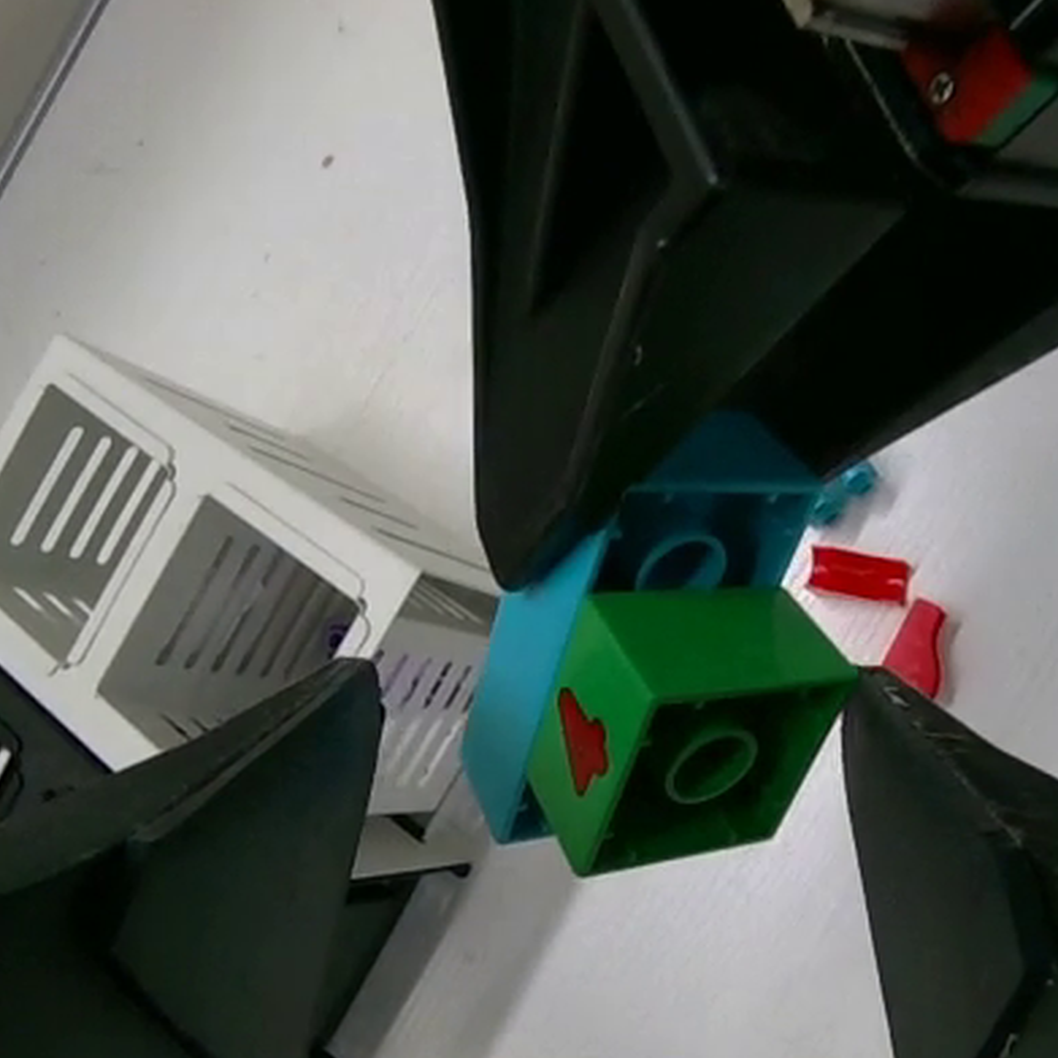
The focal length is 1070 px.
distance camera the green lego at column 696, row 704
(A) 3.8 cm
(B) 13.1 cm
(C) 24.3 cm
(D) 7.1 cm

B

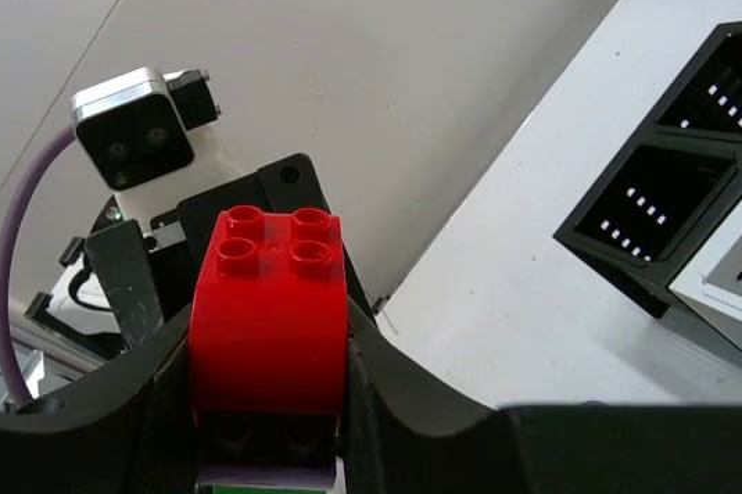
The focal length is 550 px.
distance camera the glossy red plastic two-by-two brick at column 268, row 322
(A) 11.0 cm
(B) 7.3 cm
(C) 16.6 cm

A

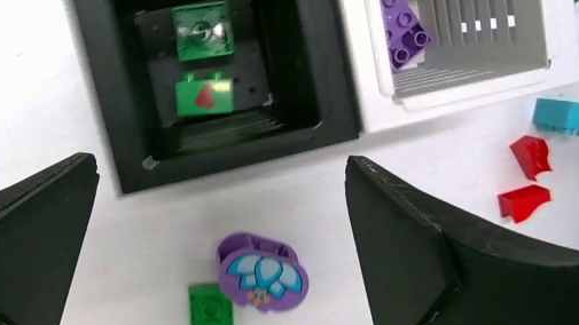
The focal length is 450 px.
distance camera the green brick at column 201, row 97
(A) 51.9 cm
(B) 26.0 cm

B

